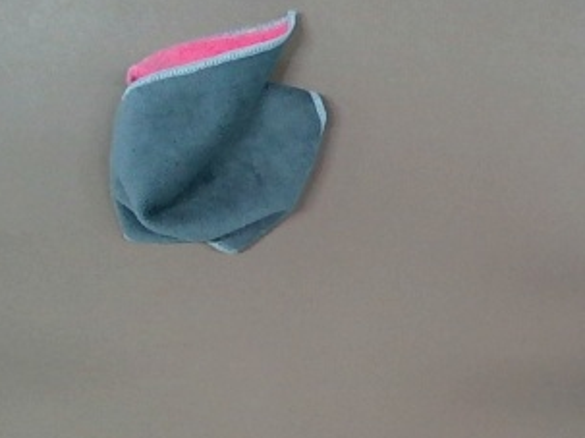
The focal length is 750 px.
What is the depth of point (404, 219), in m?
0.57
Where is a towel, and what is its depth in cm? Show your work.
Position in the image: (215, 151)
Edges: (110, 176), (326, 114)
Span in pixels = sqrt((326 - 110)^2 + (176 - 114)^2) = 225 px
Real span ≈ 15.8 cm
Distance = focal length * real span / span in pixels = 750 * 15.8 / 225 = 52.7 cm
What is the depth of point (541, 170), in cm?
56.0
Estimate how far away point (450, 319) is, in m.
0.59
